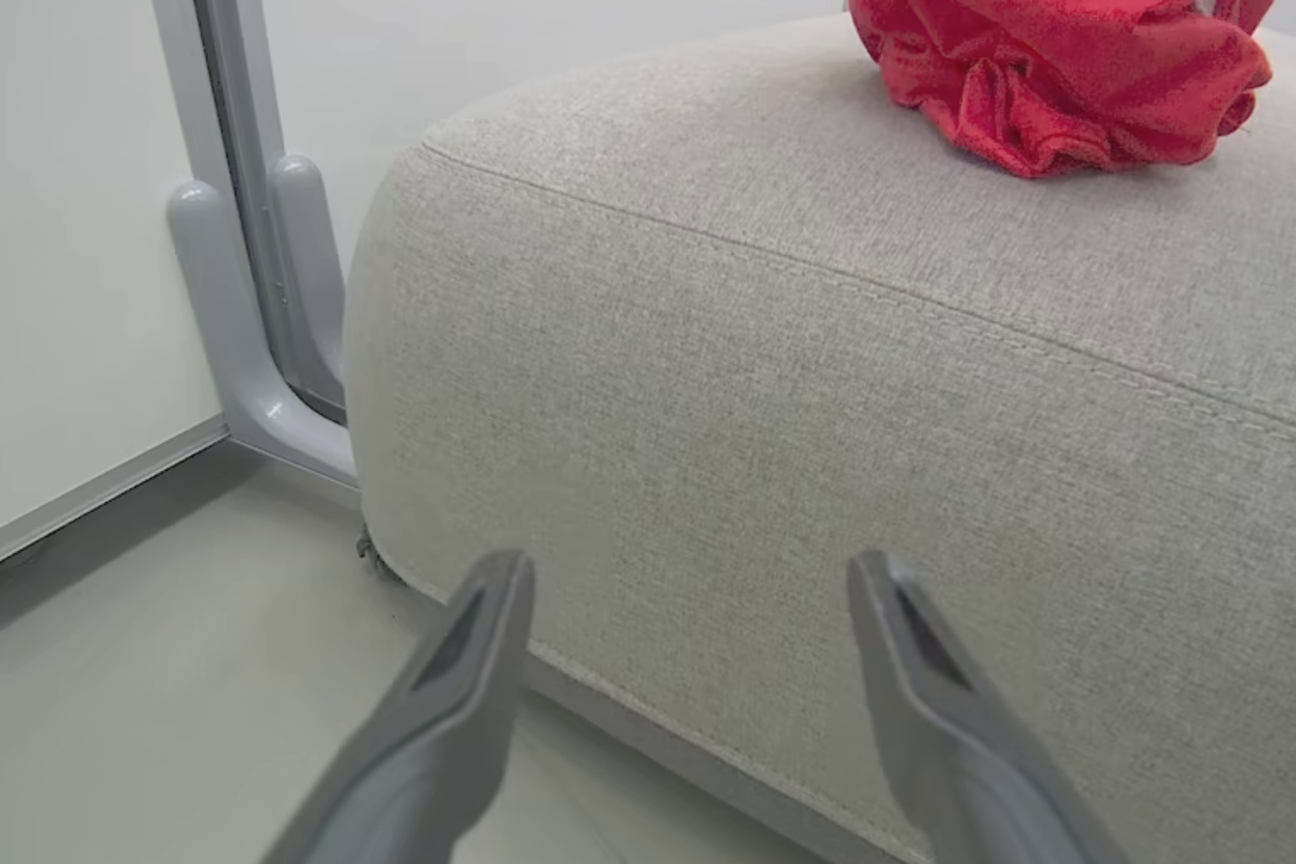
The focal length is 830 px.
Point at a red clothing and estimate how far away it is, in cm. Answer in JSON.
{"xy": [1055, 53], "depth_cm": 27.0}
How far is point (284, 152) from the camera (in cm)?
57.4
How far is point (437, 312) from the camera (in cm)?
34.0
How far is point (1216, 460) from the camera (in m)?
0.229
